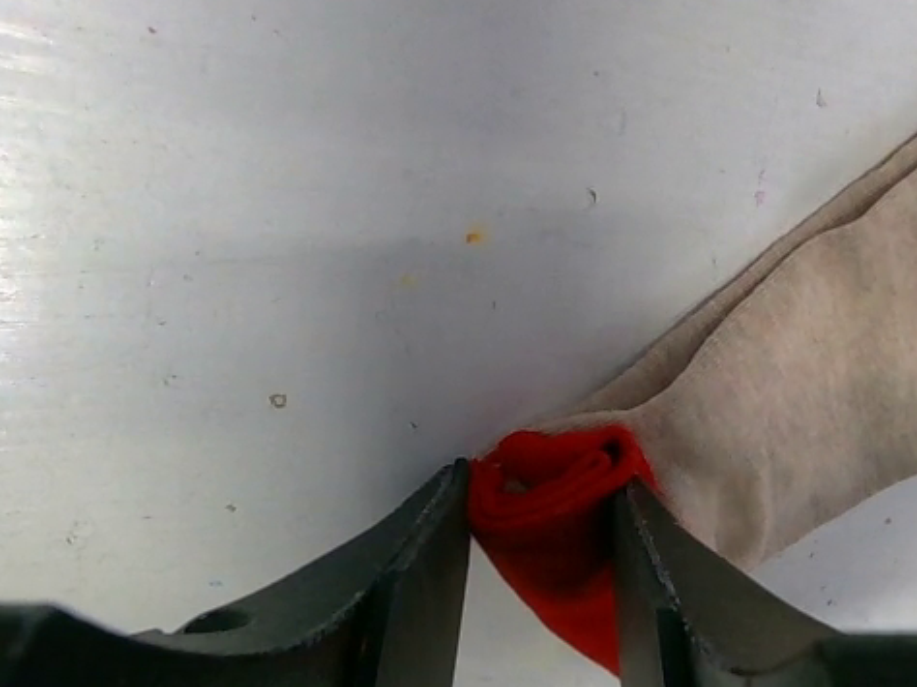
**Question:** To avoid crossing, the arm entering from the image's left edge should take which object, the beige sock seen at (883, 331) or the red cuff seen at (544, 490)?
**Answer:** the red cuff

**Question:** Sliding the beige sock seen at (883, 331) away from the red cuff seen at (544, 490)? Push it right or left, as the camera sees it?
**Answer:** right

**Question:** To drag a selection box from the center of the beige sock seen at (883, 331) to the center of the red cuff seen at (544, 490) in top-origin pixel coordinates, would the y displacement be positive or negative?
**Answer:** positive

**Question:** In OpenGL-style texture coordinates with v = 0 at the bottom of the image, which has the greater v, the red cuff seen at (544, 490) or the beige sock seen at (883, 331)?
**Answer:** the beige sock

